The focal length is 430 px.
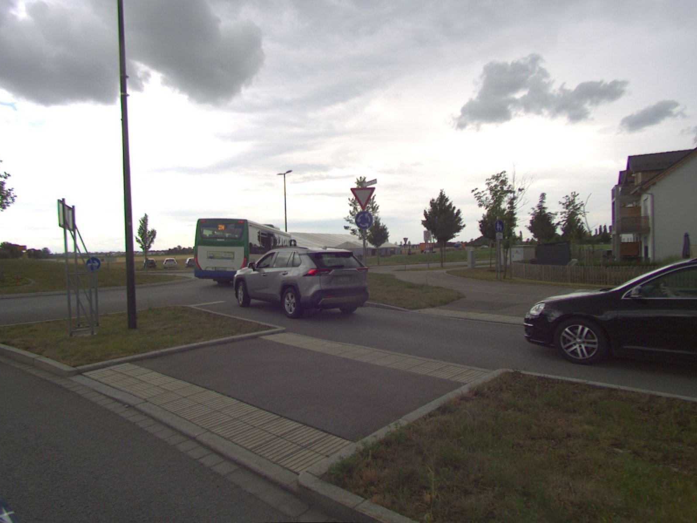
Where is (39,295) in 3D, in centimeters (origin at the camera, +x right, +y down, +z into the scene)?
(-1115, 120, 1485)

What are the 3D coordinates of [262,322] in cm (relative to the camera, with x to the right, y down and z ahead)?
(-173, 119, 863)

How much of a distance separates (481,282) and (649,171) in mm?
26771

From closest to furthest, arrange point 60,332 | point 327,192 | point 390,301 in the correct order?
1. point 60,332
2. point 390,301
3. point 327,192

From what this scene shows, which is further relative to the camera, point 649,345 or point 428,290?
point 428,290

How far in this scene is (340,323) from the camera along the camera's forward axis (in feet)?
30.9

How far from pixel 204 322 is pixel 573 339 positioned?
21.9 ft

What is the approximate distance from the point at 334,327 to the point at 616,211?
38.7 meters

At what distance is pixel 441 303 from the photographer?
513 inches

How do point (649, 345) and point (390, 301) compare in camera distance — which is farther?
point (390, 301)

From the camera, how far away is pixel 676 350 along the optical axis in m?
5.33

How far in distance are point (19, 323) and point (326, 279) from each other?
21.7 feet

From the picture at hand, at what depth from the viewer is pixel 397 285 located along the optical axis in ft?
68.6

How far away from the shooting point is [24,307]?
12.0 m

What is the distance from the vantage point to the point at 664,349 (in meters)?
5.53

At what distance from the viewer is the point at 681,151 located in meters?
38.5

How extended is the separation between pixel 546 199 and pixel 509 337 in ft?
121

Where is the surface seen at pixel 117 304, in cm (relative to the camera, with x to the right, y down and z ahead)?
(-697, 126, 1262)

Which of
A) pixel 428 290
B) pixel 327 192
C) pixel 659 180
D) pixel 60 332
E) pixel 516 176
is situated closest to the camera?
pixel 60 332

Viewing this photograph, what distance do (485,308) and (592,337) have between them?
597 centimetres

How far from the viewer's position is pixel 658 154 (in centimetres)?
3914

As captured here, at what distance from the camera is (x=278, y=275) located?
1040cm

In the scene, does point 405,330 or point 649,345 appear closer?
point 649,345
